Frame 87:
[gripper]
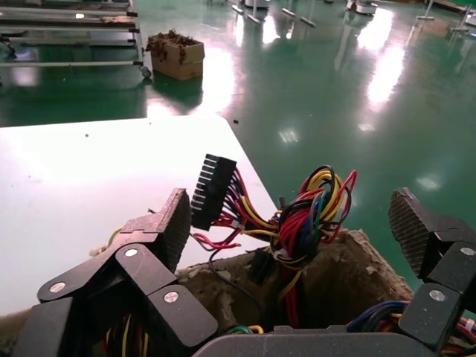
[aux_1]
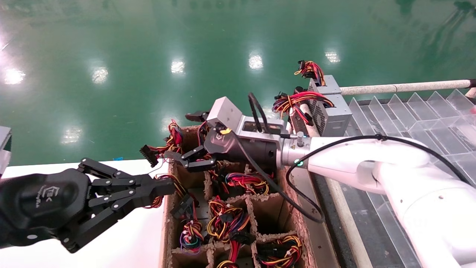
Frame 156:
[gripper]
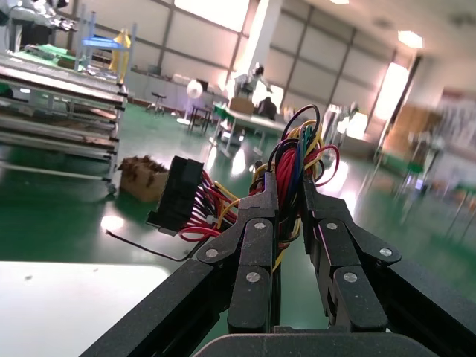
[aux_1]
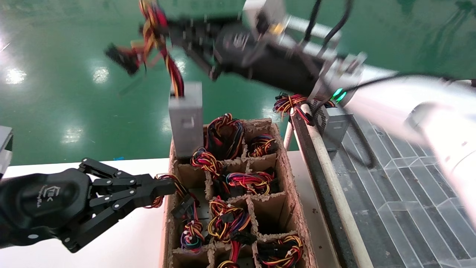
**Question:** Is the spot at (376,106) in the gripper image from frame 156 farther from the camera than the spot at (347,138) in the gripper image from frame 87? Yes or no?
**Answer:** yes

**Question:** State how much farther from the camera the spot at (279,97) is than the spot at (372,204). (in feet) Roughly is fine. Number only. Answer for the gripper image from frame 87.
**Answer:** 3

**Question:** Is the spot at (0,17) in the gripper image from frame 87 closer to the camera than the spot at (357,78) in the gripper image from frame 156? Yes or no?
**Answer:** yes

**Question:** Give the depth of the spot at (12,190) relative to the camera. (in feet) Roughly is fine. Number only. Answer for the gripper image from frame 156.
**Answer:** 8

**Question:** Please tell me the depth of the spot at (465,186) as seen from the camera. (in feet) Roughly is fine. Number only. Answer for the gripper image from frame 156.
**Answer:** 21

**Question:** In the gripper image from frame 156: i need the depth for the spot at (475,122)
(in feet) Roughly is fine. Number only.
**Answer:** 21

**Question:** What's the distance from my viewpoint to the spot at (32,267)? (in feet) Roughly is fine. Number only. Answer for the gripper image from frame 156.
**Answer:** 3

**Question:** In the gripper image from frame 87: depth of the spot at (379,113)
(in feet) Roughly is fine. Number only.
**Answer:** 9

